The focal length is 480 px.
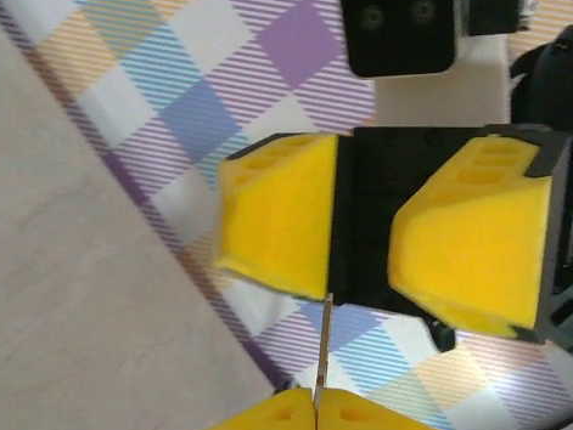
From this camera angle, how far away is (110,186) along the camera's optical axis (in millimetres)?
625

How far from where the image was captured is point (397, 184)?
6.73 inches

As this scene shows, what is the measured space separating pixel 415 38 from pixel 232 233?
0.319 feet

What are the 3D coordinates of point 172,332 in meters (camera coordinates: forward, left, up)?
(0.549, 0.130, -0.135)

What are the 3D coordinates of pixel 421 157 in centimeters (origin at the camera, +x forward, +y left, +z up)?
(16.6, -4.7, 2.0)

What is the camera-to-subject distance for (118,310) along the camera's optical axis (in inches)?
19.43

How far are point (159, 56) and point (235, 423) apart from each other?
26.83 inches

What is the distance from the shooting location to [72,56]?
70.3 cm

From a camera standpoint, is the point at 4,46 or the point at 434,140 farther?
the point at 4,46

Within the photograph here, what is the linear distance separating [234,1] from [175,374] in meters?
0.483

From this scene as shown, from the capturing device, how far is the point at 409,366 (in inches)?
28.22

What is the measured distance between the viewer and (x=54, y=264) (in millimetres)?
457

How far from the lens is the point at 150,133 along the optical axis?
0.708m

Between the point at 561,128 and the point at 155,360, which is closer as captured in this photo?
the point at 561,128

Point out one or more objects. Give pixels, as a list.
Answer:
- thin silvery key (324, 338)

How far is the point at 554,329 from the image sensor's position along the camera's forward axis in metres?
0.237

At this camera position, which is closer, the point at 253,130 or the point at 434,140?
the point at 434,140

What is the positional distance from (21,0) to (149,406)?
59.4 centimetres
